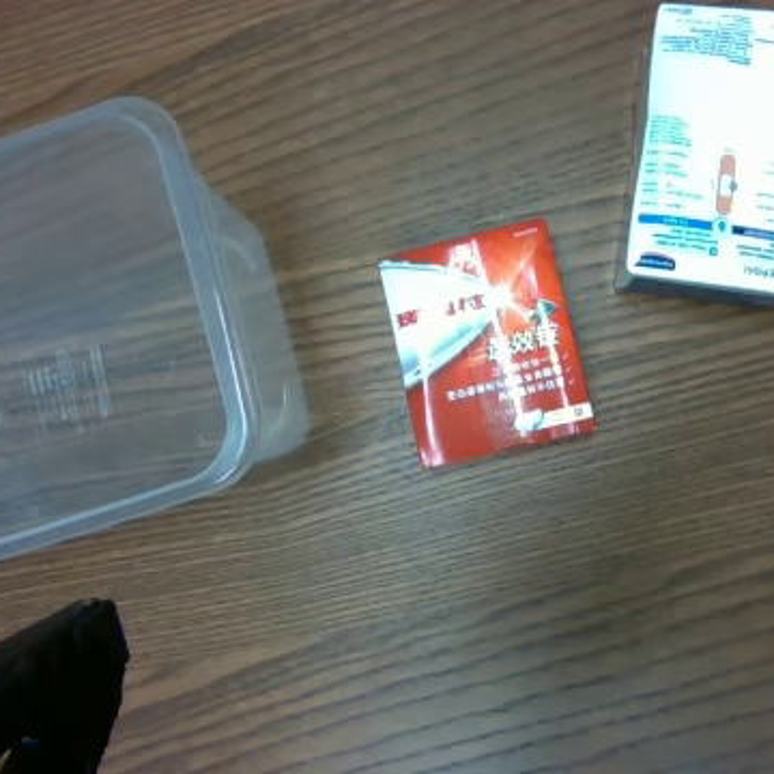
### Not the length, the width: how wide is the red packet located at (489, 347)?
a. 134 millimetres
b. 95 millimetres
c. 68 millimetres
c. 68 millimetres

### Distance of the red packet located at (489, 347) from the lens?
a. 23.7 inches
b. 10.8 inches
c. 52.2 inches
b. 10.8 inches

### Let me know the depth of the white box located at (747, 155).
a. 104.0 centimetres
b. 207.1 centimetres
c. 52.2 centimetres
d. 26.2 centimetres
d. 26.2 centimetres

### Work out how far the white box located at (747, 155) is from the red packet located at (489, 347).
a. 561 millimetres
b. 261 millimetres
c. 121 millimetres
c. 121 millimetres

